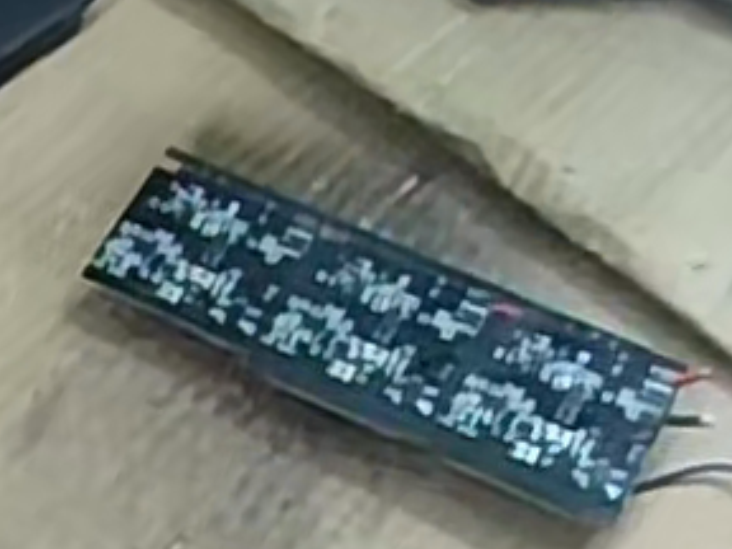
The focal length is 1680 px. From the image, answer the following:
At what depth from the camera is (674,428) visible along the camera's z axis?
43.6cm

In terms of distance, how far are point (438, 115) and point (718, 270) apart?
0.090 metres

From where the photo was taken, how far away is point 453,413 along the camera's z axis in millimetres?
422

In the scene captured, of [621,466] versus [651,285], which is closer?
[621,466]

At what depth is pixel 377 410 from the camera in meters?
0.425

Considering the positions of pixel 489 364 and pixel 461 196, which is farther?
pixel 461 196

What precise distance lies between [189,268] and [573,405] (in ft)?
0.355

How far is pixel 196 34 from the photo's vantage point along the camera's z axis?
19.91 inches

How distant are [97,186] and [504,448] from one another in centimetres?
14.3

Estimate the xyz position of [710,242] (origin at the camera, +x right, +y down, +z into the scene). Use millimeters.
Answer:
(95, -9, 460)

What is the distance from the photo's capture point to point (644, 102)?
0.476m

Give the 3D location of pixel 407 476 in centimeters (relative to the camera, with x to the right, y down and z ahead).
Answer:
(1.1, 5.2, 42.9)

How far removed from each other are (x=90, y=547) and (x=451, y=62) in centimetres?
17.2

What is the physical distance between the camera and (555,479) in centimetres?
41.2

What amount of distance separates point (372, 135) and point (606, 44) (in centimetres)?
7.3

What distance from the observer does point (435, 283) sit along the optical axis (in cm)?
43.8

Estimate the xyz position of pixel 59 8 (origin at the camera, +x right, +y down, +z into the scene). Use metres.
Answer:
(-0.089, -0.077, 0.490)

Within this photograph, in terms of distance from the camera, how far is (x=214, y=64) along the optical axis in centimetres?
50.2

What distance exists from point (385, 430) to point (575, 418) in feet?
0.157

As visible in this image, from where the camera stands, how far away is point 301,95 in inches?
19.45
